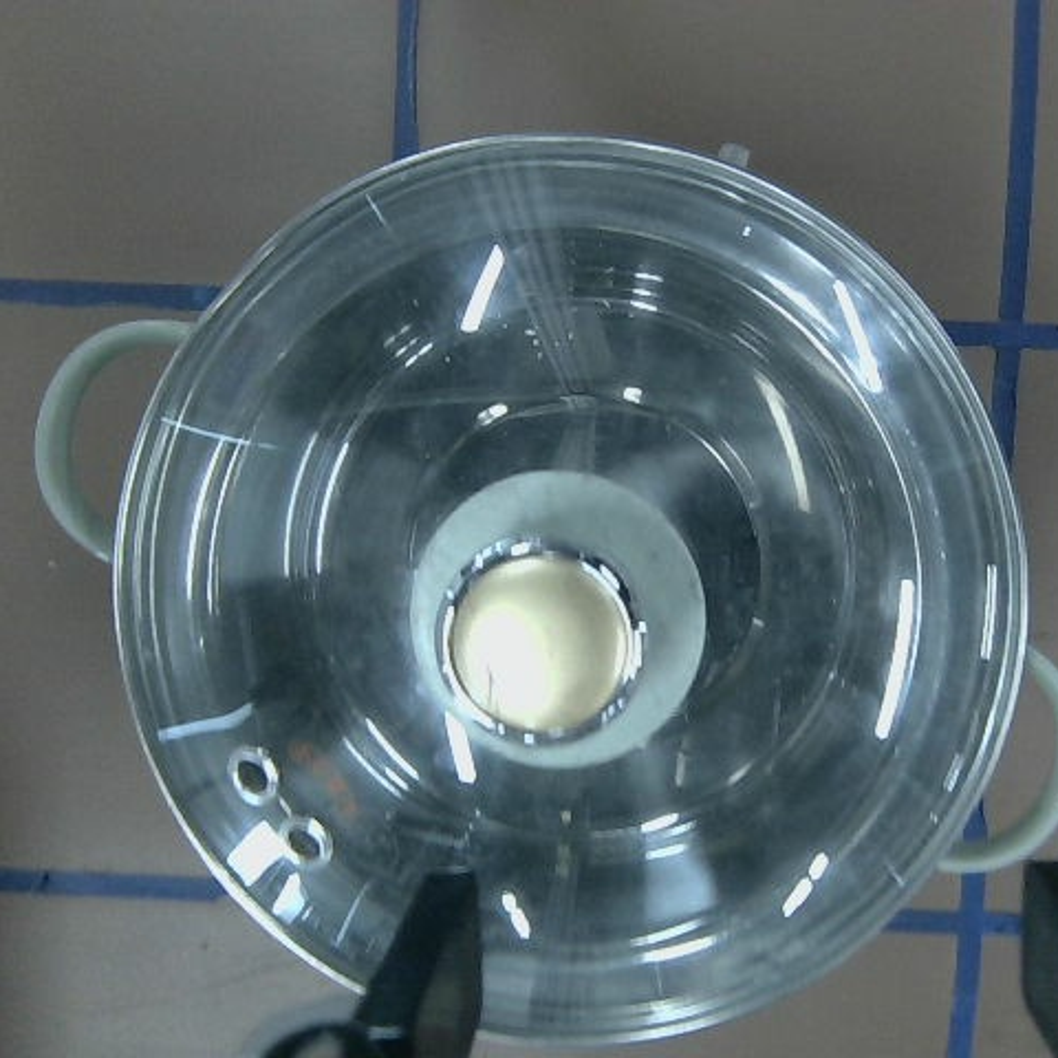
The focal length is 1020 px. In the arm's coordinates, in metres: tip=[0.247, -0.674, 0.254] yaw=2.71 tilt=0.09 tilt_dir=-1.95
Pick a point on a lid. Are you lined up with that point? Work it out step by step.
Lid: at (569, 545)
Where the gripper would land: (710, 695)
Error right in the image ≈ -0.033 m
Error up in the image ≈ 0.055 m
Image right, in the arm's axes = (cos(yaw), sin(yaw)) = (cos(2.71), sin(2.71)) = (-0.908, 0.418)
Image up, in the arm's axes = (-sin(yaw), cos(yaw)) = (-0.418, -0.908)
Move = error right × image right + error up × image up = -0.033 × (-0.908, 0.418) + 0.055 × (-0.418, -0.908) = (0.007, -0.064) m
Target = tip + move = (0.247, -0.674) + (0.007, -0.064) = (0.254, -0.738) m
Distance to move = √(0.007² + (-0.064)²) = 0.064 m
Lined up (within 0.02 m)? 0.064 ≥ 0.02, so no
